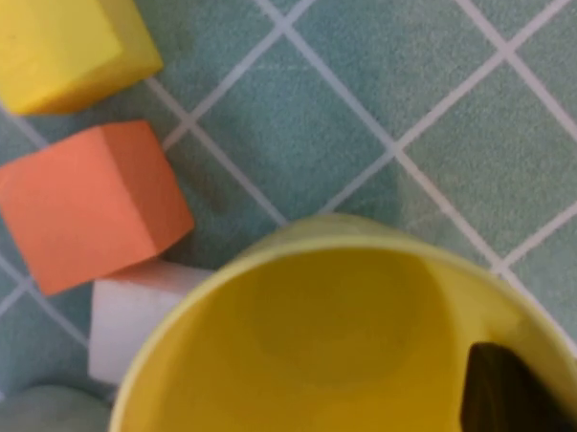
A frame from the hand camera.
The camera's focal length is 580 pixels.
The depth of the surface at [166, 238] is 172 mm.
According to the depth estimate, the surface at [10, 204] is 161 mm from the camera.
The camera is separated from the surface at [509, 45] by 186 mm.
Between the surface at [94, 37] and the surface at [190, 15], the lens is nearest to the surface at [94, 37].
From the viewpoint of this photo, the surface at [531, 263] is 200 mm away.
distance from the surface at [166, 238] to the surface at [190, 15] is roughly 76 mm
